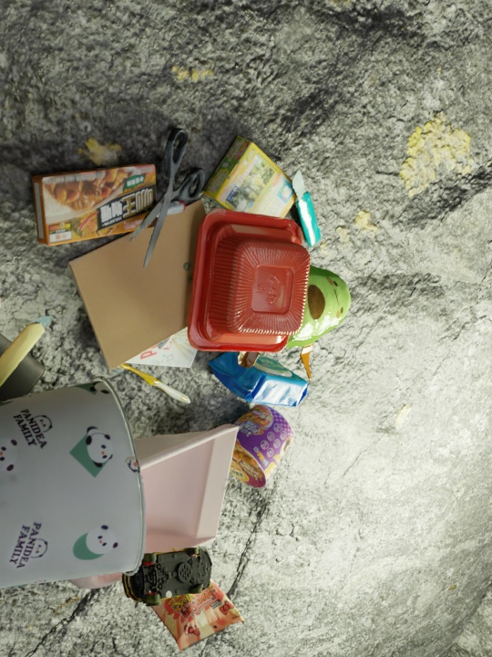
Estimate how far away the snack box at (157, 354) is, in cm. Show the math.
Endpoints: (124, 362), (187, 329)
Real size ≈ 9.6 cm
Size in pixels = √((187 - 124)² + (362 - 329)²) = 71 px
Focal length ≈ 840 px
Distance from the camera = focal length · real size / size in pixels = 840 · 9.6 / 71 = 113.6 cm
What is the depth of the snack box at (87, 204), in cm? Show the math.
Endpoints: (35, 211), (157, 198)
Real size ≈ 13.9 cm
Size in pixels = √((157 - 35)² + (211 - 198)²) = 123 px
Distance from the camera = focal length · real size / size in pixels = 840 · 13.9 / 123 = 94.9 cm
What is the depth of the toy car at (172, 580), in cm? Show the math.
Endpoints: (123, 587), (211, 562)
Real size ≈ 13.2 cm
Size in pixels = √((211 - 123)² + (587 - 562)²) = 91 px
Distance from the camera = focal length · real size / size in pixels = 840 · 13.2 / 91 = 121.8 cm
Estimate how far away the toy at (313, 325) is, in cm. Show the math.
Endpoints: (326, 269), (246, 368)
Real size ≈ 18.7 cm
Size in pixels = √((326 - 246)² + (368 - 269)²) = 127 px
Distance from the camera = focal length · real size / size in pixels = 840 · 18.7 / 127 = 123.7 cm
